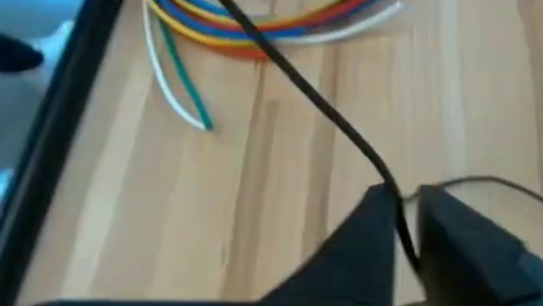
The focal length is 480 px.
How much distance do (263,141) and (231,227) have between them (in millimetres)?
55

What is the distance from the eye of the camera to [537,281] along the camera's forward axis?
0.06m

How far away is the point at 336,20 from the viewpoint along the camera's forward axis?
312 mm

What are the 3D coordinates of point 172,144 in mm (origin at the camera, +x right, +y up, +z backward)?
(-63, 6, -330)

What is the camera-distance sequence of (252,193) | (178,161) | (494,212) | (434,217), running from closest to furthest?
(434,217) < (494,212) < (252,193) < (178,161)

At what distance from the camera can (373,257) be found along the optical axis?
0.07 metres

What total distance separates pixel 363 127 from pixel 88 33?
0.25 metres

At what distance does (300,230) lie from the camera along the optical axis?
262 millimetres

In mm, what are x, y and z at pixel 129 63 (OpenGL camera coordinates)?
(-106, 68, -386)

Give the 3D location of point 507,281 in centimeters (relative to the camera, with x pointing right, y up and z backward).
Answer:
(3.1, -1.7, -5.9)

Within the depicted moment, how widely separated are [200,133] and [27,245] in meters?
0.13

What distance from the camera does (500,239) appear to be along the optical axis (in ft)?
0.23

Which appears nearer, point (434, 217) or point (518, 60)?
point (434, 217)

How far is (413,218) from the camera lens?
0.780ft

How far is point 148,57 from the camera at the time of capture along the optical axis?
1.244ft

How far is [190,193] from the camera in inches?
12.05

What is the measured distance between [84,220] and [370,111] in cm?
19.6

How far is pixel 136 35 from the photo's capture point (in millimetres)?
397

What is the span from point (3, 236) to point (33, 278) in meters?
0.03

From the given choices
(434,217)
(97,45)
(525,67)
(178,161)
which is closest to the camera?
(434,217)

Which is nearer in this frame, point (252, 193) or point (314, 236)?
point (314, 236)

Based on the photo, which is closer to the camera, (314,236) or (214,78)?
(314,236)

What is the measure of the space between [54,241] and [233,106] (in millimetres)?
142
